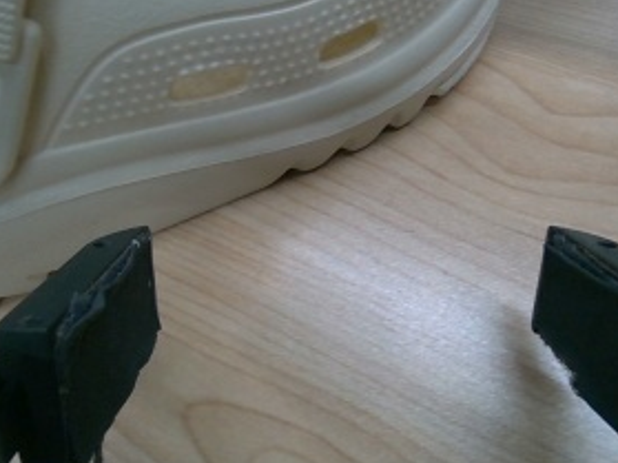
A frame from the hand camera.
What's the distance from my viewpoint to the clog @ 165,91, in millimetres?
Along the camera's viewing axis, the clog @ 165,91 is 107 millimetres out.
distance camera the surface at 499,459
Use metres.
Measured from the camera, the surface at 499,459 is 0.101 metres away.
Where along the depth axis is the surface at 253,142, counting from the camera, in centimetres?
The distance from the camera to the surface at 253,142 is 12.4 centimetres.
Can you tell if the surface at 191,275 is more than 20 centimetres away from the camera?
No.
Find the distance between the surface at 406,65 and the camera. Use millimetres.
The distance from the camera to the surface at 406,65 is 127 millimetres.
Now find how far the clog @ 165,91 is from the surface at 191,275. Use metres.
The surface at 191,275 and the clog @ 165,91 sit about 0.050 metres from each other.
